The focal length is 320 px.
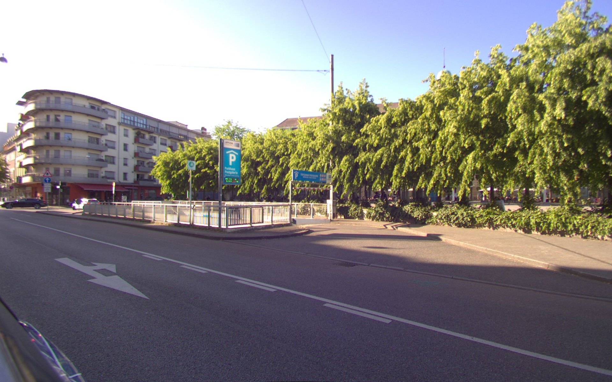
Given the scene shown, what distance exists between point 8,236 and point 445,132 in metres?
18.5

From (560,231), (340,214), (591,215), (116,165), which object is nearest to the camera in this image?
(591,215)

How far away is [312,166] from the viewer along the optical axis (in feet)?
78.0

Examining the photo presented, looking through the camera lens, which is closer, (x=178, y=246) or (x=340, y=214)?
(x=178, y=246)

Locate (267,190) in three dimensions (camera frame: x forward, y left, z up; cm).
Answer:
(2833, 302, -4)

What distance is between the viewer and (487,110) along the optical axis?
39.5 ft

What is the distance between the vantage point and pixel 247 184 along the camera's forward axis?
29.5 meters

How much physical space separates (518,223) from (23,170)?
7887cm

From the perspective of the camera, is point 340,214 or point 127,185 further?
point 127,185

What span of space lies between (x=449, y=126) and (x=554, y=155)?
150 inches

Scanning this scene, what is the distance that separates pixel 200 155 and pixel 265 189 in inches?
392

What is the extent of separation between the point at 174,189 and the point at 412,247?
102 ft

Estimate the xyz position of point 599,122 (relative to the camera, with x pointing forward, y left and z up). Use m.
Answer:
(9.94, -9.32, 2.06)

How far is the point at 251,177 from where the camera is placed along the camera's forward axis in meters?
28.7

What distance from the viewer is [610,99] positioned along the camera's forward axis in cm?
951

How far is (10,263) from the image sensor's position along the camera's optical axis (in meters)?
7.20

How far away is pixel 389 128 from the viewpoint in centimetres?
1725

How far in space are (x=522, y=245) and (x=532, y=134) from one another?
4.11 m

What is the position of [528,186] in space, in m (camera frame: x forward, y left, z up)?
(11.90, -8.52, 0.14)

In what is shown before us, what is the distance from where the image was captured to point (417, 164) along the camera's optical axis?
1565 centimetres

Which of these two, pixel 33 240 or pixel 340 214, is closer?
pixel 33 240

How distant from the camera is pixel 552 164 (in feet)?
36.0

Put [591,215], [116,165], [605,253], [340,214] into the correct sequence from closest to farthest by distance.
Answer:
1. [605,253]
2. [591,215]
3. [340,214]
4. [116,165]
